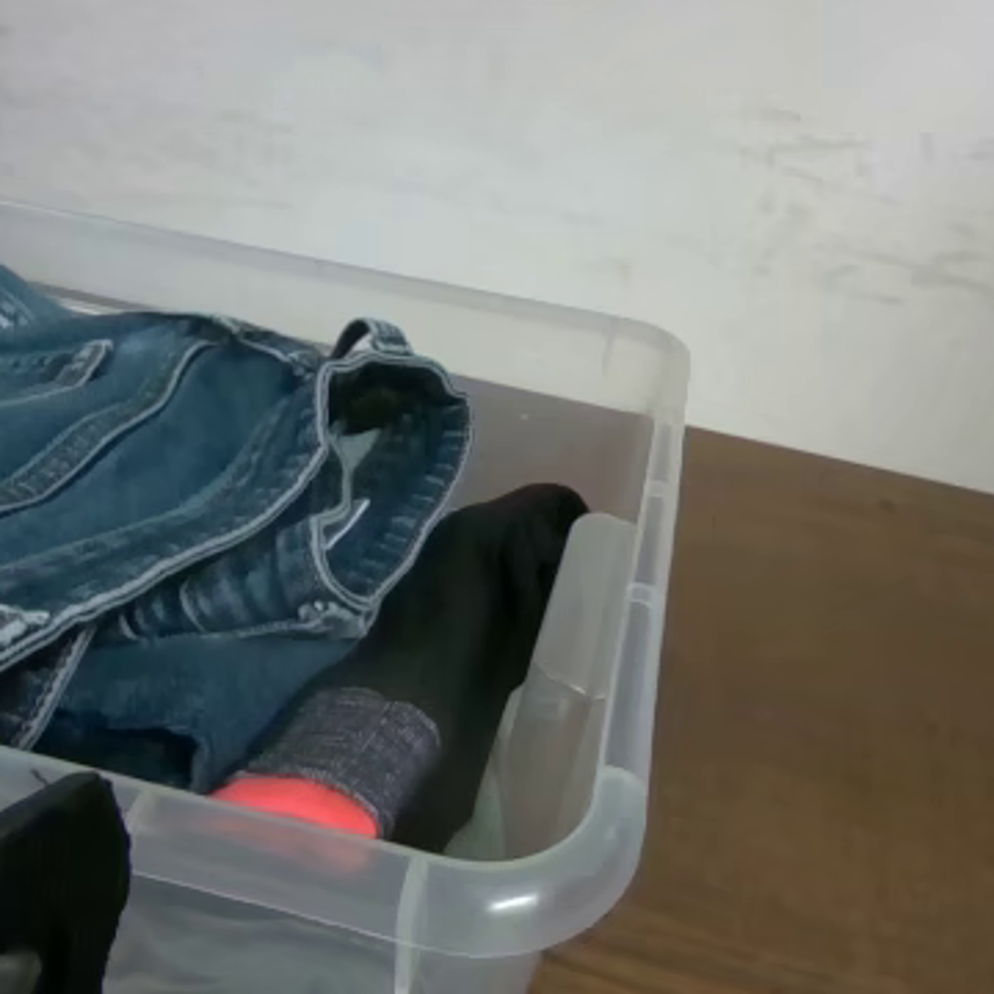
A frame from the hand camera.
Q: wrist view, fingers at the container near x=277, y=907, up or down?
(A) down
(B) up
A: A
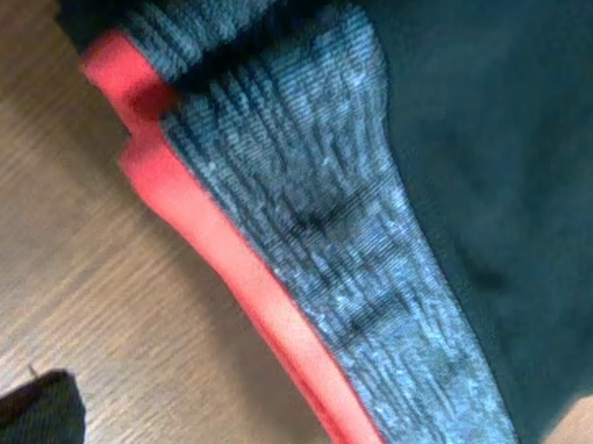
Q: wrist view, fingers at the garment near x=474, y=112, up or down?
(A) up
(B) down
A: A
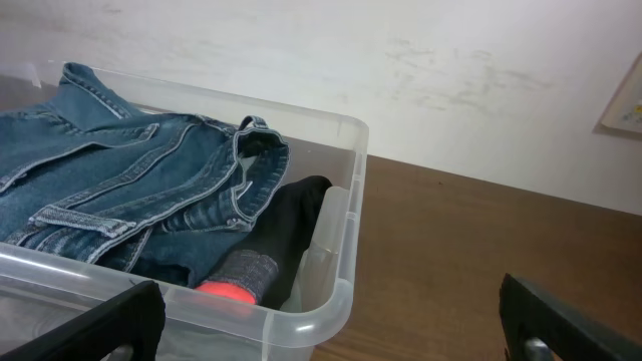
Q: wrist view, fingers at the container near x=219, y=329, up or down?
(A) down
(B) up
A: A
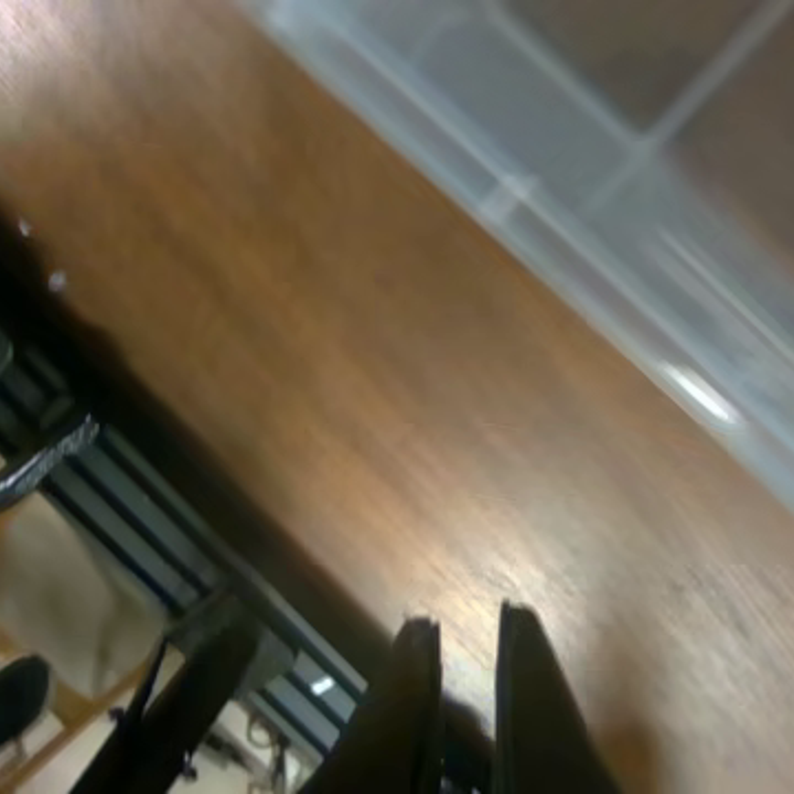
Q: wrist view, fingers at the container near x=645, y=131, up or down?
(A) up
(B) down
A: A
